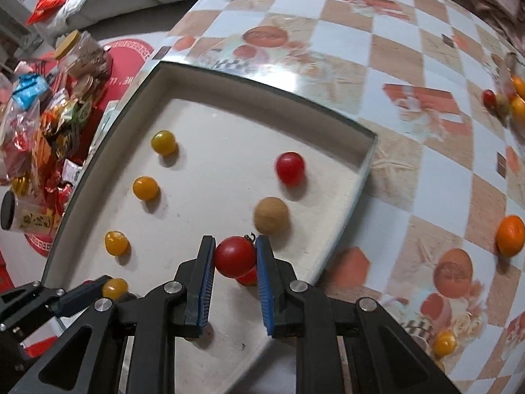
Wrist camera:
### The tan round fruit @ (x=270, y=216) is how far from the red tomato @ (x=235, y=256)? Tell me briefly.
About 47mm.

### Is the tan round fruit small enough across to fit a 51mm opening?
yep

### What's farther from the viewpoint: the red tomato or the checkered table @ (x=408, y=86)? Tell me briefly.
Probably the checkered table.

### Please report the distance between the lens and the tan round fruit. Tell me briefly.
146mm.

